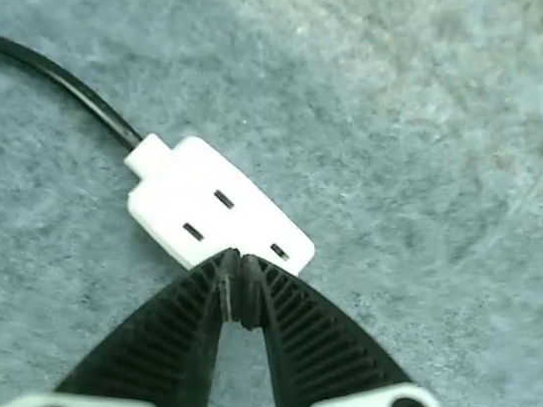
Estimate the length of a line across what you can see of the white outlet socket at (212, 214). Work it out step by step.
Actual span: about 3.1 cm
Endpoints: (171, 256), (248, 179)
Span in pixels = sqrt((248 - 171)^2 + (256 - 179)^2) = 109 px
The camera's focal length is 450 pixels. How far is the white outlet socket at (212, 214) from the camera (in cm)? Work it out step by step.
Distance from the camera = focal length * actual span / span in pixels = 450 * 3.1 / 109 = 12.8 cm
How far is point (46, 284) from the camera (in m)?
0.152
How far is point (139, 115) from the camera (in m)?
0.131
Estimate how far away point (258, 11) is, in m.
0.121
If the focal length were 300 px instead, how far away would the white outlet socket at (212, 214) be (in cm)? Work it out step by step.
Distance from the camera = focal length * actual span / span in pixels = 300 * 3.1 / 109 = 8.5 cm
